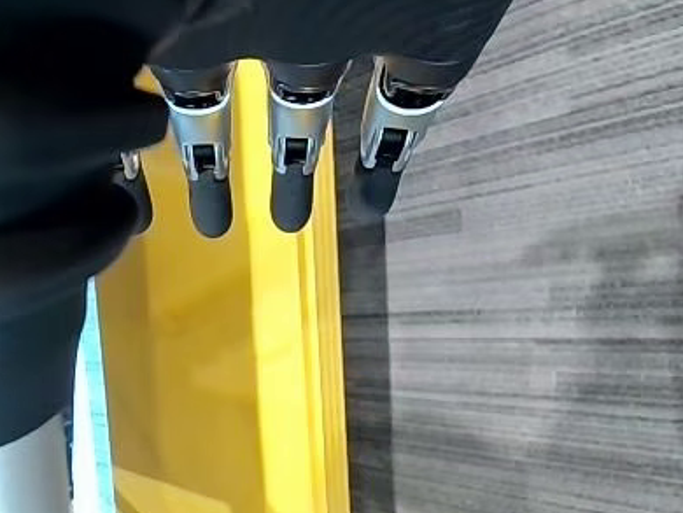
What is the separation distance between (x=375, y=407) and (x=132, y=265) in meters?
0.380

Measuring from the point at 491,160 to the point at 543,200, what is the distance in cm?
7.0

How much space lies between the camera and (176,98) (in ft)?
0.476

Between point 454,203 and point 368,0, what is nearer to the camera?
point 368,0

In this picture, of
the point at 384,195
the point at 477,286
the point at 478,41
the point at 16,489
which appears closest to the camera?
the point at 16,489

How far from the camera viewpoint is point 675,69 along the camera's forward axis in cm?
55.4

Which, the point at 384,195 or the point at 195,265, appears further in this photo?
the point at 195,265

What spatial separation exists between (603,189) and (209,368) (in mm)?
453

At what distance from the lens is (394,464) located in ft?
2.287

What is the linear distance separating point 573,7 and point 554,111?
0.309 ft

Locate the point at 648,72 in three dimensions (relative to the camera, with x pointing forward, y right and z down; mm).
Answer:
(563, 273, -163)

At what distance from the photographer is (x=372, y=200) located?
0.179m

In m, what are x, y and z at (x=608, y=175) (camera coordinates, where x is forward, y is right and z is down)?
(0.578, 0.250, -0.074)

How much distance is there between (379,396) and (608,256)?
301 millimetres

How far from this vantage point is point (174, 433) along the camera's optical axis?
27.05 inches

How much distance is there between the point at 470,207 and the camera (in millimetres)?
643

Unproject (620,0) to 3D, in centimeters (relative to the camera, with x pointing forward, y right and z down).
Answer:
(57.4, 25.1, -23.1)

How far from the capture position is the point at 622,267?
57.2cm

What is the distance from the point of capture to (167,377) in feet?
2.264

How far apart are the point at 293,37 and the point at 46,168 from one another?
0.053 m

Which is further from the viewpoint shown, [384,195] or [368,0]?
[384,195]

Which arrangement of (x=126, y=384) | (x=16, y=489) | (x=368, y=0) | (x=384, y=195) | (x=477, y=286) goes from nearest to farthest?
1. (x=16, y=489)
2. (x=368, y=0)
3. (x=384, y=195)
4. (x=477, y=286)
5. (x=126, y=384)

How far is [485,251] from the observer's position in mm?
635
